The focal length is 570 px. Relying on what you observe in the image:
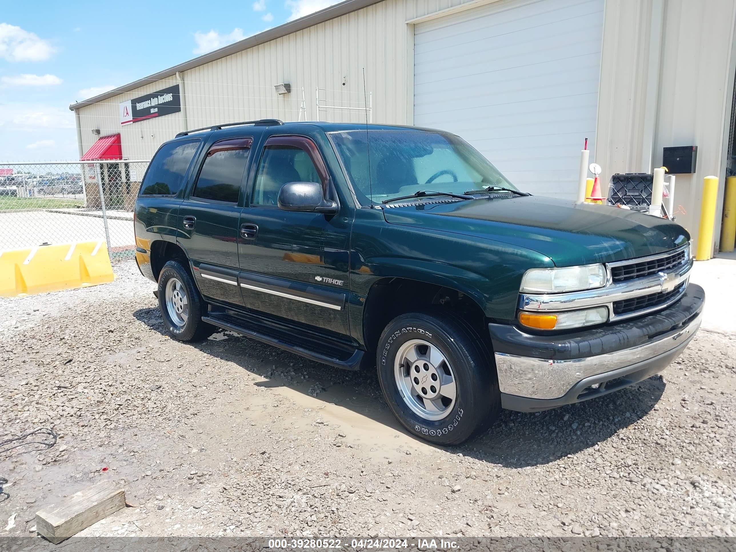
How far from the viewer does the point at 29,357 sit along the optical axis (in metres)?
5.45

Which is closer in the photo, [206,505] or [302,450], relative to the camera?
[206,505]

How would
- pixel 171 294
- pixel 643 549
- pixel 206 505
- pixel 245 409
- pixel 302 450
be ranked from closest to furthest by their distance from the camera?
pixel 643 549, pixel 206 505, pixel 302 450, pixel 245 409, pixel 171 294

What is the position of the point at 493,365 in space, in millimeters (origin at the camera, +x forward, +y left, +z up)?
(3211, -712, -506)

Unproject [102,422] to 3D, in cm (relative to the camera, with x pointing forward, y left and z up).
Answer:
(401, 188, -103)

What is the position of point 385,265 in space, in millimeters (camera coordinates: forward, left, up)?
(3482, -110, 64)

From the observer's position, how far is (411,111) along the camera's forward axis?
12.3m

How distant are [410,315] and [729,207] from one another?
7893 mm

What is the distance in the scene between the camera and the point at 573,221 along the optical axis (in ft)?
11.0

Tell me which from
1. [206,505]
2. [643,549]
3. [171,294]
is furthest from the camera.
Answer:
[171,294]

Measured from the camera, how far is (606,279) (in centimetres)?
297

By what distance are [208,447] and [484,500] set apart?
68.6 inches

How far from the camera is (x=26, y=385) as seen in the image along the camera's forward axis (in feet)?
15.5

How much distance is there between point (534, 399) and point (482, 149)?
28.2 ft

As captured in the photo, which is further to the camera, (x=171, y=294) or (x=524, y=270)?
(x=171, y=294)

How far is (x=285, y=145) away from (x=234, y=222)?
0.78 m

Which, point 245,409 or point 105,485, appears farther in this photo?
point 245,409

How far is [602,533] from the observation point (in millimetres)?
2607

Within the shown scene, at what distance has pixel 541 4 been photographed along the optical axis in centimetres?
962

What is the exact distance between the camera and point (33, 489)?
3.21m

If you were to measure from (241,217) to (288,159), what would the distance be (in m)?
0.64

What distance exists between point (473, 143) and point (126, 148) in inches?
810

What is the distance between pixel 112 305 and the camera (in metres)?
7.42
